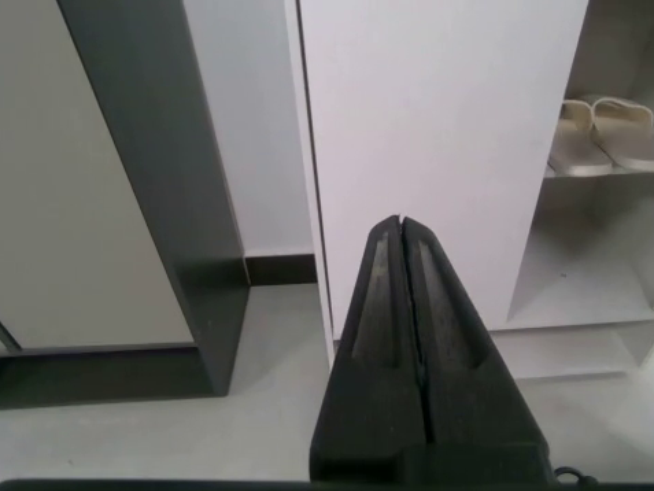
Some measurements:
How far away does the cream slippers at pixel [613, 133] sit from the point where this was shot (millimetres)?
616 millimetres

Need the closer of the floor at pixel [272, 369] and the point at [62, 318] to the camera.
The point at [62, 318]

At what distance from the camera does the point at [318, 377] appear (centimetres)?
81 centimetres

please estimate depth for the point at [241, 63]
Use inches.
29 inches

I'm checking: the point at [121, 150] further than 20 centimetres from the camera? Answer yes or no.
Yes

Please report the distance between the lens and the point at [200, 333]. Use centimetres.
70 centimetres

